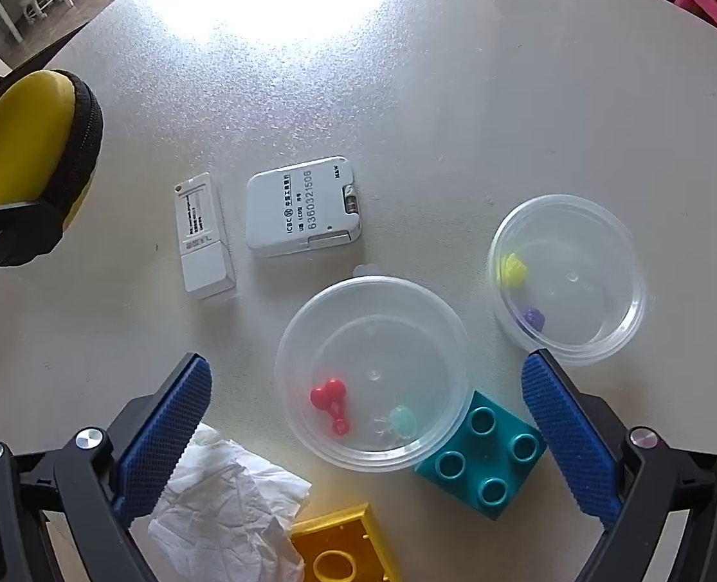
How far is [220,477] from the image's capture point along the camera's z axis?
0.333ft

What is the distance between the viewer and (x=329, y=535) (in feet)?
0.33

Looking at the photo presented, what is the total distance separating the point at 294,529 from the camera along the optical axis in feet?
0.34

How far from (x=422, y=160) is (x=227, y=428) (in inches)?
5.42

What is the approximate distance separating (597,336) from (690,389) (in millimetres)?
54

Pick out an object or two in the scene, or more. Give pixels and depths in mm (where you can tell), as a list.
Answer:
- white stick [204, 234]: 156 mm
- teal brick [483, 459]: 107 mm
- yellow brick [348, 562]: 99 mm
- crumpled white tissue [229, 514]: 96 mm
- clear tub [372, 374]

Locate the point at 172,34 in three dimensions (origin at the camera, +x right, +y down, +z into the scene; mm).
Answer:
(-147, -195, 235)

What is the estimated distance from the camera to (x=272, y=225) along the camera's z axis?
0.509ft

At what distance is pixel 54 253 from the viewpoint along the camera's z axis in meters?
0.18

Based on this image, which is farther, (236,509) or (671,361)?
(671,361)

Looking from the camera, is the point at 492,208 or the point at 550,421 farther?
the point at 492,208

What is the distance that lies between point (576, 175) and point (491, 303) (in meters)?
0.08

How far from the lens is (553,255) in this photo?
144 millimetres

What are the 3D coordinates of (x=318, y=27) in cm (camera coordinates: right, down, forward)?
(-2.6, -16.6, 21.0)

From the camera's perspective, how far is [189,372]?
0.331ft

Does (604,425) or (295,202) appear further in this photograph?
(295,202)

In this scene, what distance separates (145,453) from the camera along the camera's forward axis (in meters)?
0.07

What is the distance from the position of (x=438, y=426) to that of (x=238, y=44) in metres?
0.25
